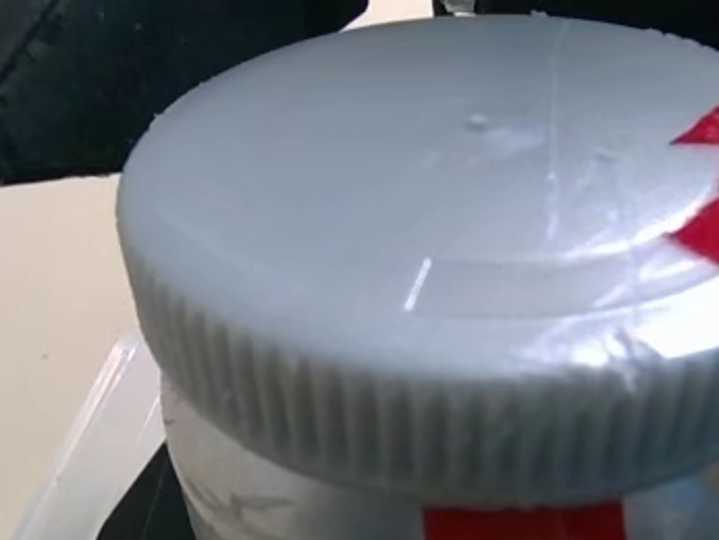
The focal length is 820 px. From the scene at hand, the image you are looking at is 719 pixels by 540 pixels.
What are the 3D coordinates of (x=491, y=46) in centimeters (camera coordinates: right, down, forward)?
(1.4, -2.3, 8.8)

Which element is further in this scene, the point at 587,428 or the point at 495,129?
the point at 495,129

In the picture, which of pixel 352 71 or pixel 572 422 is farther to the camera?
pixel 352 71

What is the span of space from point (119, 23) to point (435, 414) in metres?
0.064

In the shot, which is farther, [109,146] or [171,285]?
[109,146]

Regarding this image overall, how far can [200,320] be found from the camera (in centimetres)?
5.9

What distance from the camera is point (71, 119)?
9.4cm

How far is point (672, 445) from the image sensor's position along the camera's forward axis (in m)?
0.055

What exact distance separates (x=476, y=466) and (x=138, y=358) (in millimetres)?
211

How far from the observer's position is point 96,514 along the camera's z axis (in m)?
0.203

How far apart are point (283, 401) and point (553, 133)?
34mm

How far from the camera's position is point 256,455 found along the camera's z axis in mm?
62

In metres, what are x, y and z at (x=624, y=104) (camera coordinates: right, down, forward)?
(0.024, -0.015, 0.076)

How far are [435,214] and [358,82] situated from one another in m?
0.024

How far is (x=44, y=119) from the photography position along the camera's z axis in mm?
91

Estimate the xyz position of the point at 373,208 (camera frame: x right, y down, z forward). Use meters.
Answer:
(0.001, -0.005, 0.065)

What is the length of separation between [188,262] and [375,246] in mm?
14

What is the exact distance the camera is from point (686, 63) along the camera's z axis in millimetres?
82

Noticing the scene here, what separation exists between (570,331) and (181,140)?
0.040 m

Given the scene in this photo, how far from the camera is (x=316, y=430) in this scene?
0.057 m

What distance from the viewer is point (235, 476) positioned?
0.217ft
